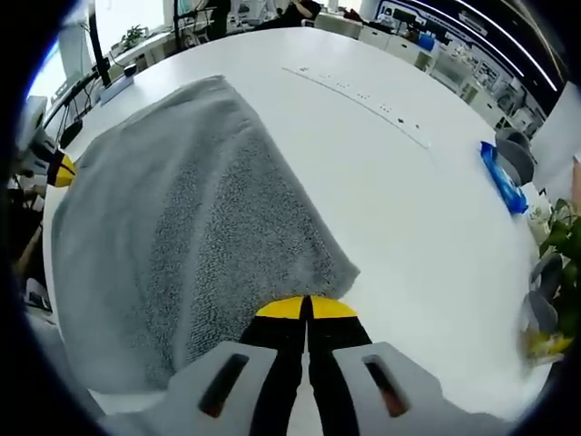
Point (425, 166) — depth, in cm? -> 19.9 cm
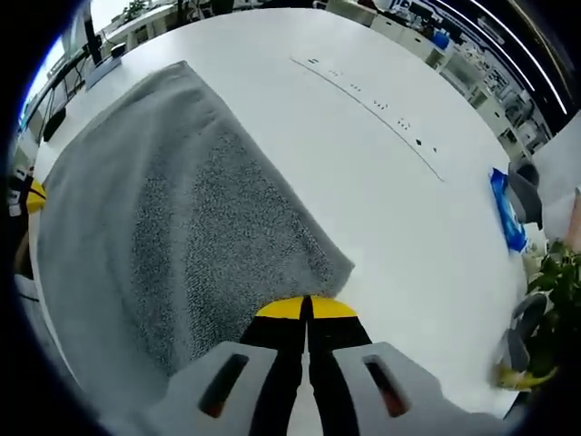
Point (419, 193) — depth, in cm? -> 17.3 cm
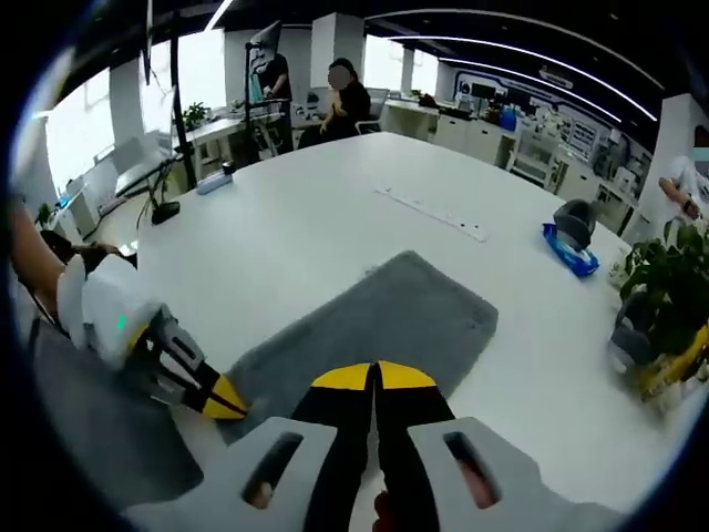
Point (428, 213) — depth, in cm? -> 48.4 cm
